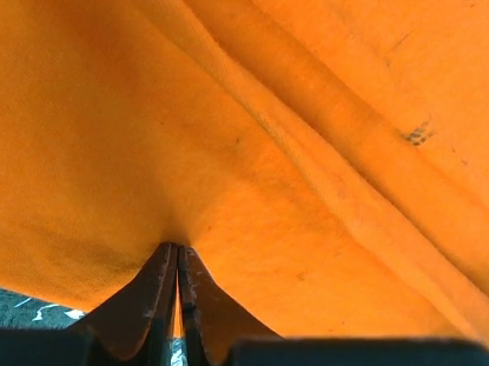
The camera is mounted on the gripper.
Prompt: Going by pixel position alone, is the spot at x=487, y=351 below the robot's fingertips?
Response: yes

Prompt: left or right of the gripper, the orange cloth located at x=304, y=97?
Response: right

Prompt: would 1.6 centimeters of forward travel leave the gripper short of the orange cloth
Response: yes

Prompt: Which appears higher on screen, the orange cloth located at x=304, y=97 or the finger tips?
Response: the orange cloth located at x=304, y=97

